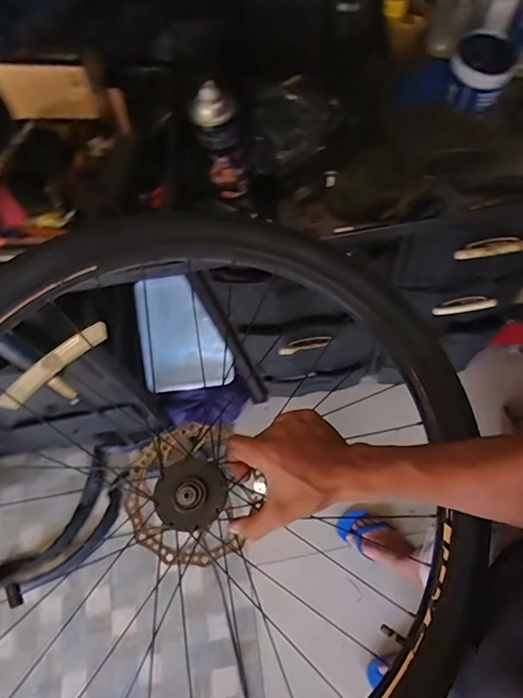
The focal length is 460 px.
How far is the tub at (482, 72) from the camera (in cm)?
76.9
